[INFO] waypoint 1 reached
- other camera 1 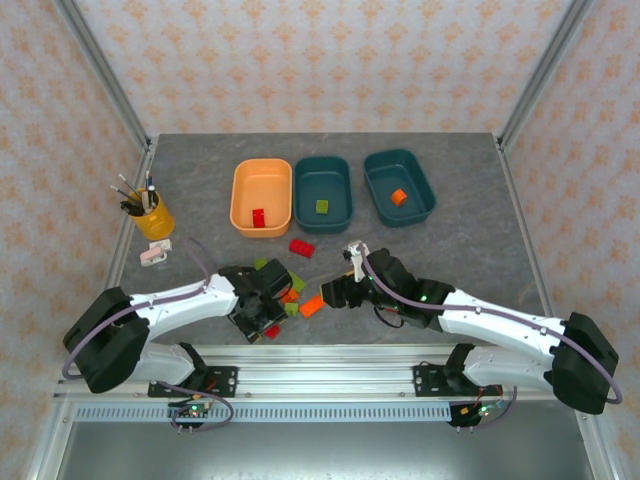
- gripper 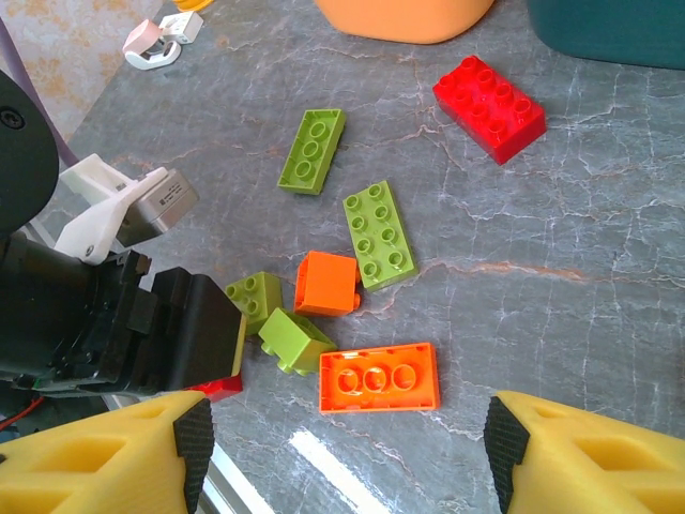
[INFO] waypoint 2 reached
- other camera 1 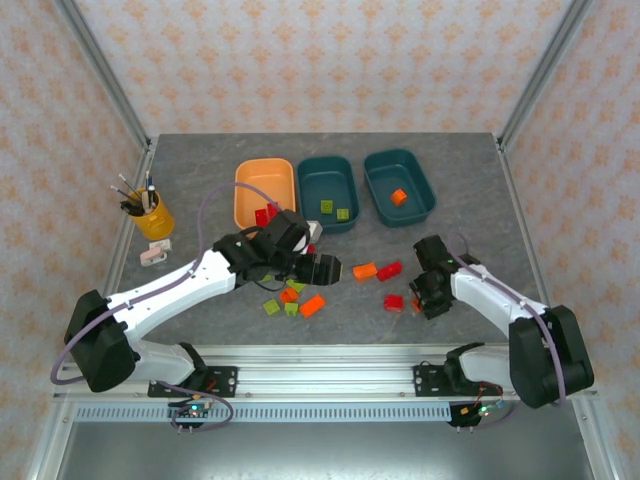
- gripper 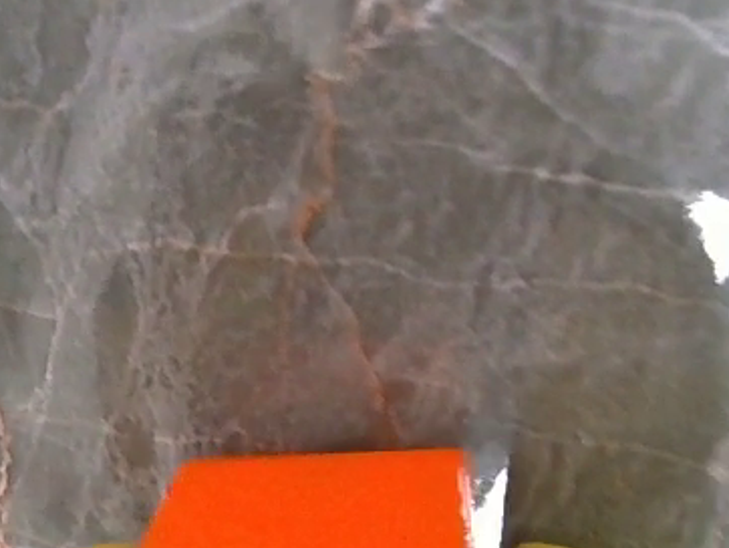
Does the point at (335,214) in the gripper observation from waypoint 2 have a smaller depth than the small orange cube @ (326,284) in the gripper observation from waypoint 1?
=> Yep
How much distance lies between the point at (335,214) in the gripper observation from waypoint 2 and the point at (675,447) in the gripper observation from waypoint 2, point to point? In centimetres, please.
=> 4.5
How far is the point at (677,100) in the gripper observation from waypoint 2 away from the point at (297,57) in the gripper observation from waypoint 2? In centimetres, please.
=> 3.5
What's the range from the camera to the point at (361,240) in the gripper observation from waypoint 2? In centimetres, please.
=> 8.1
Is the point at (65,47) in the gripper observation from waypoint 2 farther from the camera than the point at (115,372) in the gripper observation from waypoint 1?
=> Nope
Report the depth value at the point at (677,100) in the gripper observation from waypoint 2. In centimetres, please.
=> 7.3
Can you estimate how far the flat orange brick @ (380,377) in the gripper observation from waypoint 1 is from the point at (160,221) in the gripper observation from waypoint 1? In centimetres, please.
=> 14.9
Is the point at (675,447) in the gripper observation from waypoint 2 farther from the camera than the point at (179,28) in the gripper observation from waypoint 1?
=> Nope
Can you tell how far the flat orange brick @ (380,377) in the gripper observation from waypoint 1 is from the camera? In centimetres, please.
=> 21.8
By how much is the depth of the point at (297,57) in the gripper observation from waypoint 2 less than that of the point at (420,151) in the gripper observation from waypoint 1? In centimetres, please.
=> 19.3
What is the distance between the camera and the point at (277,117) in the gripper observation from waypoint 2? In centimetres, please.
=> 7.7
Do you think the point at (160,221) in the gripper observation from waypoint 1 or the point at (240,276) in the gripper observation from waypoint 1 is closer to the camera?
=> point at (160,221) in the gripper observation from waypoint 1
